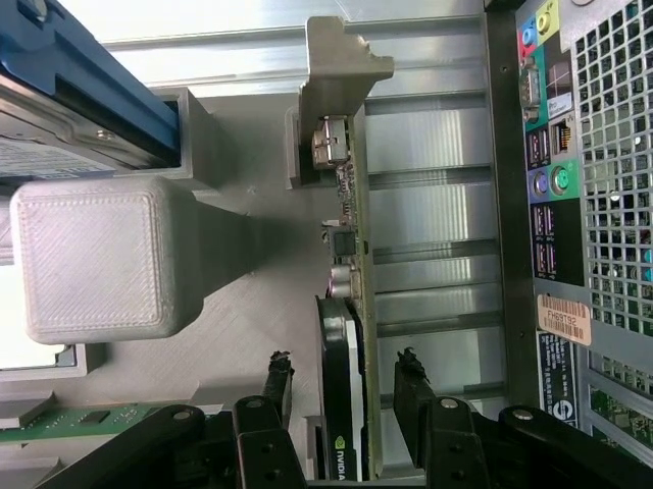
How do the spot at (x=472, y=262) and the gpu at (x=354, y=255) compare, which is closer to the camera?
It's the gpu at (x=354, y=255).

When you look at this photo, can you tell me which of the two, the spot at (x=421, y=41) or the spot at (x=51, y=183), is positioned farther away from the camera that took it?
The spot at (x=421, y=41) is farther.

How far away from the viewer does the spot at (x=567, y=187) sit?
About 169 mm from the camera.

